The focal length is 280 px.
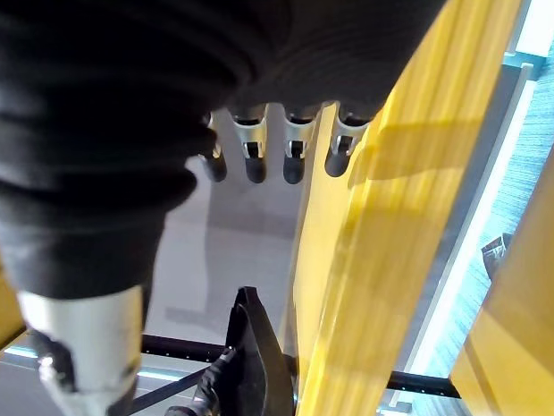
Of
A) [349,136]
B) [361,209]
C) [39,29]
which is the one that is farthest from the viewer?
[361,209]

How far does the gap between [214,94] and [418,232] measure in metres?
0.171

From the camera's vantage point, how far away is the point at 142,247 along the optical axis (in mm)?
67

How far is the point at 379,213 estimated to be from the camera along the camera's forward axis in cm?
18.7

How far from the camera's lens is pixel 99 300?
6.6cm

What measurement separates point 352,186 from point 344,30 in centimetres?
11.8

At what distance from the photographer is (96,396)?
7.4 centimetres

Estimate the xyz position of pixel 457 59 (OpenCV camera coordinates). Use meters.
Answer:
(0.098, -0.080, 0.163)

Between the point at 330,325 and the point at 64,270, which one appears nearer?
the point at 64,270

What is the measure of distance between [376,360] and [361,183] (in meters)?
0.145

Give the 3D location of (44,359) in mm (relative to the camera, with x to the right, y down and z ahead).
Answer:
(-61, 39, 69)

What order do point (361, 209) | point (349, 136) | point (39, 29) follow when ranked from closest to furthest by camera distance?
point (39, 29) < point (349, 136) < point (361, 209)

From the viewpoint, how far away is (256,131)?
0.486ft

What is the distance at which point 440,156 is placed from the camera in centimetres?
17.7

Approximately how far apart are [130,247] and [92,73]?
3.6 centimetres

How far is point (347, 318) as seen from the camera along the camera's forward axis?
0.211 metres

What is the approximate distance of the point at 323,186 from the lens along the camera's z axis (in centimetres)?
26.1

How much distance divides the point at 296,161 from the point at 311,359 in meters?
0.159

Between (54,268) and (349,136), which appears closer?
(54,268)

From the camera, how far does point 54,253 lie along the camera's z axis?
0.194ft

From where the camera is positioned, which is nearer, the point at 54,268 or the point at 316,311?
the point at 54,268

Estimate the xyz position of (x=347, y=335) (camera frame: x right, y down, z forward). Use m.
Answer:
(0.054, 0.098, 0.216)

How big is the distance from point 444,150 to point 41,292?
200 mm
